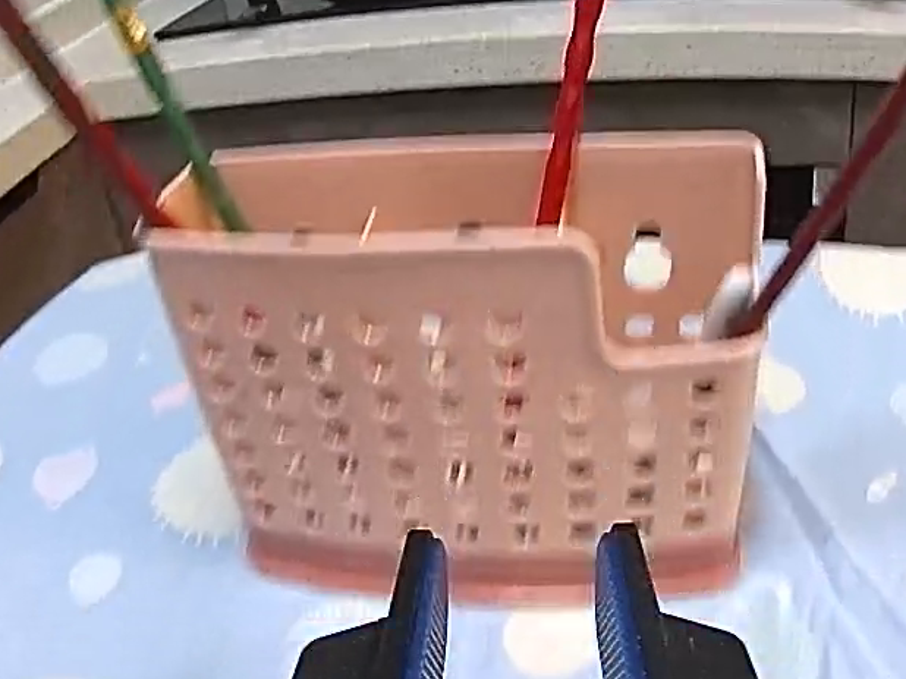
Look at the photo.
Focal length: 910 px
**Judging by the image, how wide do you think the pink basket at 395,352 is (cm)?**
17.7 cm.

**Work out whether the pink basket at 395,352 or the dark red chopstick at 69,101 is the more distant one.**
The pink basket.

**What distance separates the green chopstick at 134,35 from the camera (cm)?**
27.0 cm.

